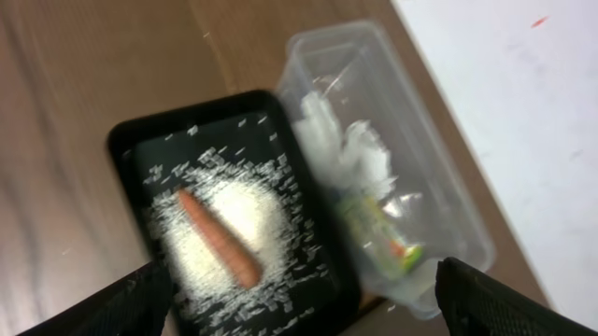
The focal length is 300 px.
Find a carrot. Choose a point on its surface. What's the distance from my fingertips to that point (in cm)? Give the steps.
Where the fingertips would meet: at (298, 275), depth ≈ 9.5 cm
Carrot: at (235, 257), depth ≈ 30.8 cm
Forward = object depth - fingertip depth = 30.8 - 9.5 = 21.3 cm
Right of the fingertips ≈ -6.5 cm
Down from the fingertips ≈ 5.6 cm
Total distance = √(forward² + right² + down²) = √(21.3² + (-6.5)² + 5.6²) = 23.0 cm
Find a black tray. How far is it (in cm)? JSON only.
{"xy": [142, 149], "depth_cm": 32.2}
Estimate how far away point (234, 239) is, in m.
0.325
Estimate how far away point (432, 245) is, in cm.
40.5
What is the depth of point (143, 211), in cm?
30.9
